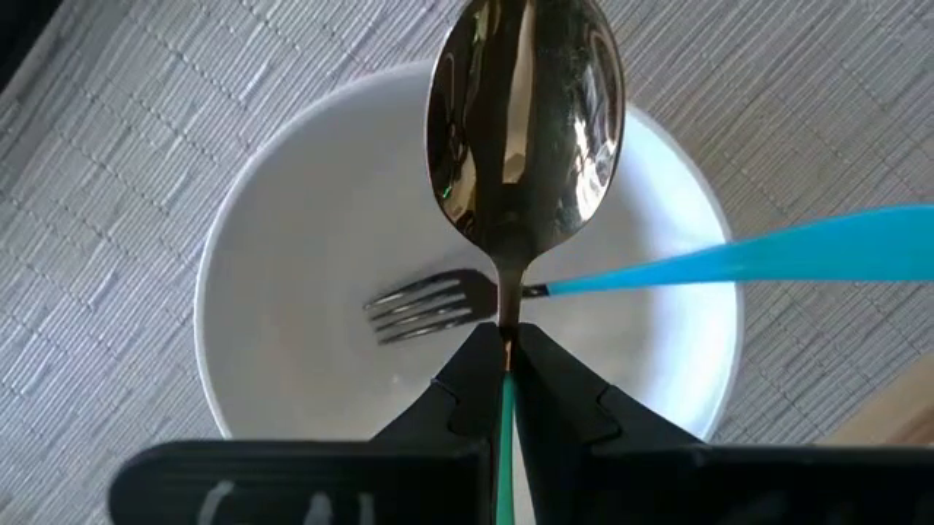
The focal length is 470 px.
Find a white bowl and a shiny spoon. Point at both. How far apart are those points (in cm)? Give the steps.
White bowl: pixel (332, 231), depth ≈ 18.2 cm
Shiny spoon: pixel (523, 136), depth ≈ 9.4 cm
Gap across the image ≈ 6.5 cm
Depth gap = 18.2 - 9.4 = 8.8 cm
Straight-line distance = √(gap across the image² + depth gap²) = √(6.5² + 8.8²) = 10.9 cm
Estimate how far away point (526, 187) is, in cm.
9.6
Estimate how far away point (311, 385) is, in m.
0.20
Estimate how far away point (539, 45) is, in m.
0.09
